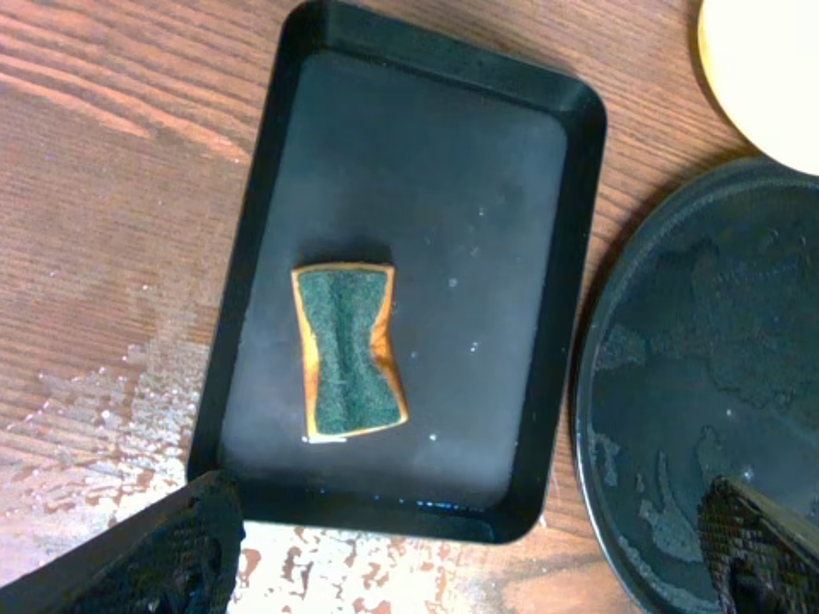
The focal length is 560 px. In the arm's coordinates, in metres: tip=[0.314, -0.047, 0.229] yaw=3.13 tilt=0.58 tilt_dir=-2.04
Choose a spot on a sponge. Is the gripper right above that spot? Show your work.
Sponge: at (355, 406)
Where the gripper would land: (358, 392)
Gap right in the picture ≈ -0.002 m
Gap up in the picture ≈ -0.008 m
Picture right, in the arm's axes = (cos(yaw), sin(yaw)) = (cos(3.13), sin(3.13)) = (-1.000, 0.012)
Picture up, in the arm's axes = (-sin(yaw), cos(yaw)) = (-0.012, -1.000)
Move = gap right · picture right + gap up · picture up = -0.002 · (-1.000, 0.012) + (-0.008) · (-0.012, -1.000) = (0.002, 0.008) m
New position = tip + move = (0.314, -0.047) + (0.002, 0.008) = (0.316, -0.039) m
Distance to move = √(0.002² + 0.008²) = 0.008 m
Lined up (within 0.02 m)? 0.008 < 0.02, so yes
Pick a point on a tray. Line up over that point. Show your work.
Tray: at (430, 145)
Where the gripper would land: (358, 392)
Gap right in the picture ≈ 0.041 m
Gap up in the picture ≈ 0.146 m
Picture right, in the arm's axes = (cos(yaw), sin(yaw)) = (cos(3.13), sin(3.13)) = (-1.000, 0.012)
Picture up, in the arm's axes = (-sin(yaw), cos(yaw)) = (-0.012, -1.000)
Move = gap right · picture right + gap up · picture up = 0.041 · (-1.000, 0.012) + 0.146 · (-0.012, -1.000) = (-0.043, -0.146) m
New position = tip + move = (0.314, -0.047) + (-0.043, -0.146) = (0.271, -0.193) m
Distance to move = √((-0.043)² + (-0.146)²) = 0.152 m
Lined up already (within 0.02 m)? 0.152 ≥ 0.02, so no
